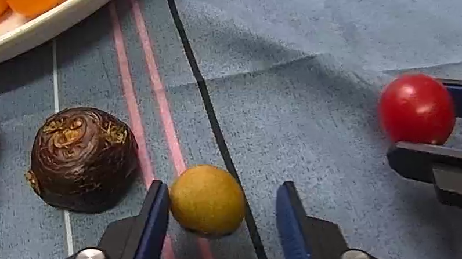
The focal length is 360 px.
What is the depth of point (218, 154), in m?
0.15
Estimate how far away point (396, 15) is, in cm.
19.6
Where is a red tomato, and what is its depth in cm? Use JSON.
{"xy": [416, 108], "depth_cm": 11.3}
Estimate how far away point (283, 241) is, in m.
0.11
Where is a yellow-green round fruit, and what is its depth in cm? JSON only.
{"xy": [207, 199], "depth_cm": 11.7}
